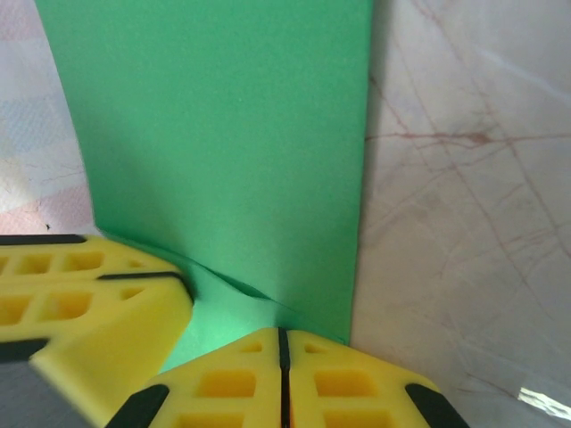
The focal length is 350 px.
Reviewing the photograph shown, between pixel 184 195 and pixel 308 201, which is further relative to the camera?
pixel 184 195

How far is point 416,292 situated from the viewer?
63 millimetres

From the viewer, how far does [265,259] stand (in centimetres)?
8.2

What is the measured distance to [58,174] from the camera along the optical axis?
0.130 m

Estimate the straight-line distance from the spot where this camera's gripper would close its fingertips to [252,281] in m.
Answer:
0.021

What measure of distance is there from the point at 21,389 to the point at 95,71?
0.075 metres

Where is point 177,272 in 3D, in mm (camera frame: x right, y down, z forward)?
(-31, 17, 104)

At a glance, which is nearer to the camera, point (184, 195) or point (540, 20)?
point (540, 20)

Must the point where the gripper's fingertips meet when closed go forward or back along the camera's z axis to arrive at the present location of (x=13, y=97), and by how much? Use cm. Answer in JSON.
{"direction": "forward", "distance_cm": 3.0}

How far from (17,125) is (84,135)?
0.049m

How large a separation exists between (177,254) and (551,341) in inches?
3.51

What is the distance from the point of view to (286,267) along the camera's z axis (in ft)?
0.258

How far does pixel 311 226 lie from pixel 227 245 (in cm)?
2.7

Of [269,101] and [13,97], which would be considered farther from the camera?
[13,97]

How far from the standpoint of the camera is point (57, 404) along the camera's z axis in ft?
0.252

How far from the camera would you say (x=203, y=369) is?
6.9 cm

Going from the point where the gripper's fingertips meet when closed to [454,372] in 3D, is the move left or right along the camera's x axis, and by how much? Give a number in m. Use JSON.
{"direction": "right", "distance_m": 0.031}

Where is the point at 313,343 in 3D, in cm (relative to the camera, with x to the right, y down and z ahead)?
(0.7, 2.9, 8.0)

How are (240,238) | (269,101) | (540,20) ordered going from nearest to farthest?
(540,20), (269,101), (240,238)

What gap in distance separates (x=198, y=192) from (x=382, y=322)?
0.051m

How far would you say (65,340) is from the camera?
0.248ft

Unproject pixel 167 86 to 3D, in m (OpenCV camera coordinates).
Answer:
(-0.025, -0.028, 0.076)

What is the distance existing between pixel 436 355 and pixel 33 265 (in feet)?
0.359

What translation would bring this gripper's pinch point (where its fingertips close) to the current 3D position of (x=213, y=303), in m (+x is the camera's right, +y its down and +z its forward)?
(-0.021, -0.009, 0.010)

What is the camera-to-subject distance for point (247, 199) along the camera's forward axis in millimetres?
77

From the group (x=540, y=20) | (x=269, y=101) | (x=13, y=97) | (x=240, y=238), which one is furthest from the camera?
(x=13, y=97)

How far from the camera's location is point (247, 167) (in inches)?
2.89
